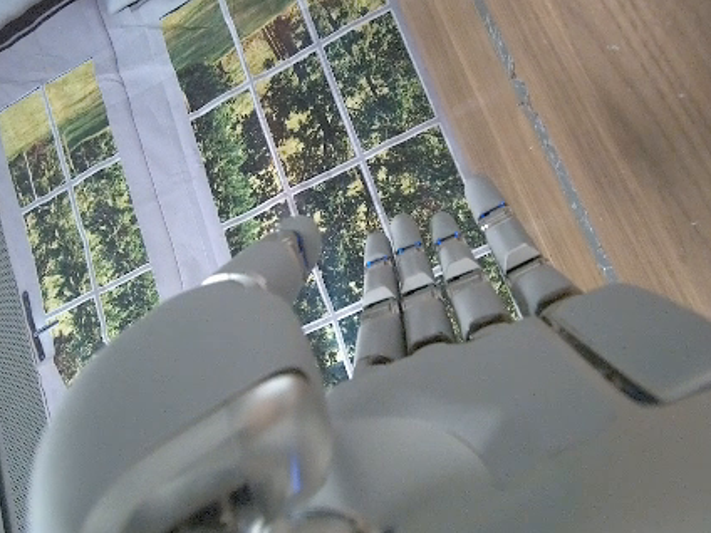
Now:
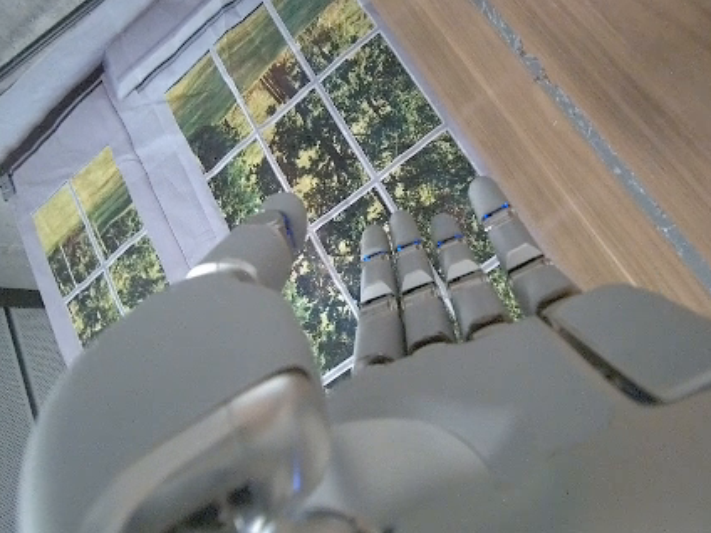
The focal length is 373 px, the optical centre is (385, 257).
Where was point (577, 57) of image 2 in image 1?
[557, 95]
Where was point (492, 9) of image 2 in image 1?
[493, 25]
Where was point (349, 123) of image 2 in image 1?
[345, 95]
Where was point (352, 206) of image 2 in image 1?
[333, 180]
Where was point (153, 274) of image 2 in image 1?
[120, 203]
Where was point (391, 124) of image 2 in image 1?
[385, 107]
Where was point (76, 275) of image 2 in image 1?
[37, 188]
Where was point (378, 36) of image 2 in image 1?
[388, 14]
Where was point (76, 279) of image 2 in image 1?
[37, 191]
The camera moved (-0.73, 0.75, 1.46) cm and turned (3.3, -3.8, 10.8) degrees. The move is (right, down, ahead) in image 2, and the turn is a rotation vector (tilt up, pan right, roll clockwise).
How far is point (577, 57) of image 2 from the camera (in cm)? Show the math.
Match in image 1: (557, 95)
Lens distortion: small, but non-square pixels can throw off triangulation
Depth ~ 22.2 cm
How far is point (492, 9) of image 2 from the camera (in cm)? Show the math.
Match in image 1: (493, 25)
Lens distortion: small, but non-square pixels can throw off triangulation
Depth ~ 28.0 cm
